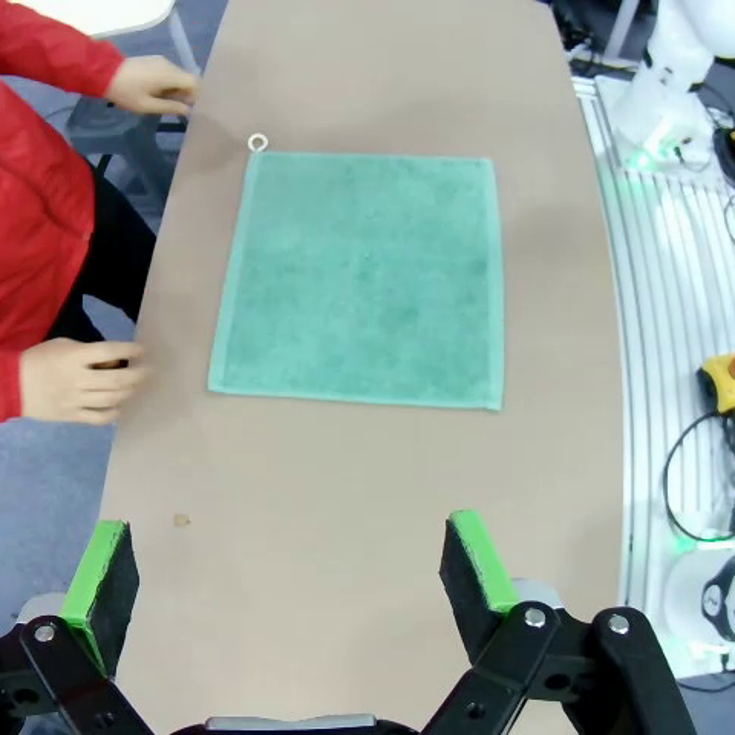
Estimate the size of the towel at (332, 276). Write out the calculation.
Actual size: about 34.4 cm
Opposite edges: (225, 271), (503, 285)
Size in the image = sqrt((503 - 225)^2 + (285 - 271)^2) = 278 px
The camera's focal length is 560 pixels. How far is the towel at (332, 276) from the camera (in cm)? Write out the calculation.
Depth = focal length * actual size / size in the image = 560 * 34.4 / 278 = 69.3 cm
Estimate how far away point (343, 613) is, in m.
0.547
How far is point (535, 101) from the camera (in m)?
0.713
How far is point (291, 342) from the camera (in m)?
0.646
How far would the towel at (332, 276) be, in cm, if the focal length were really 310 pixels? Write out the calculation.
Depth = focal length * actual size / size in the image = 310 * 34.4 / 278 = 38.4 cm
